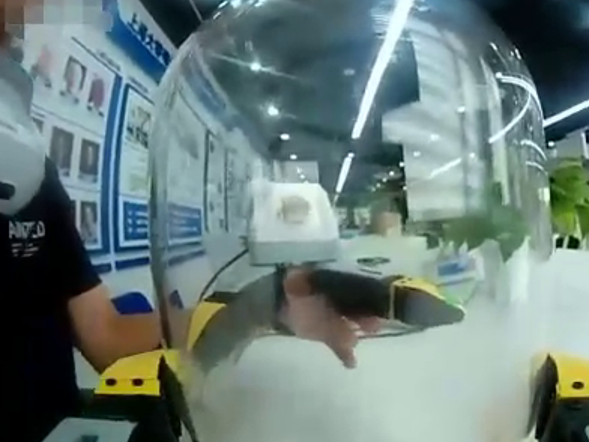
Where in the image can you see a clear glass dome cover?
(346, 137)

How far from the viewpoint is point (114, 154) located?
5.869 feet

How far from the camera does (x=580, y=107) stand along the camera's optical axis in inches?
113.36

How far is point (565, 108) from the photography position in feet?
10.017

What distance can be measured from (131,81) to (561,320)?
2494 millimetres

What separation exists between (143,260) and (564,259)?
2411 mm

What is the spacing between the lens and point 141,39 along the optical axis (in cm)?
192.6

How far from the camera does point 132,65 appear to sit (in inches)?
74.03

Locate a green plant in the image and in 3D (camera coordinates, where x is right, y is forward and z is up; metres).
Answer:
(573, 203), at (0.475, 0.395, 0.024)

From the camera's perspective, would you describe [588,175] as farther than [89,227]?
No

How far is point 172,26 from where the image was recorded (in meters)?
2.331

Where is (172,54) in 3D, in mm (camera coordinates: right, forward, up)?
(-1175, 2451, 1445)

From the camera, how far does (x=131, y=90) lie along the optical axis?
1.912 meters

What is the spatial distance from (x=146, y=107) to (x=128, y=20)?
27.23 inches

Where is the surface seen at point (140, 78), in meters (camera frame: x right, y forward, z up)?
(-1.196, 2.009, 1.009)

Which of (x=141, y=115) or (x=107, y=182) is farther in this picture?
(x=141, y=115)

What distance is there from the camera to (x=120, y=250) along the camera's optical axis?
1.849 metres

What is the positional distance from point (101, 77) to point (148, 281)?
141.5 cm

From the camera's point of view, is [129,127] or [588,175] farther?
[129,127]
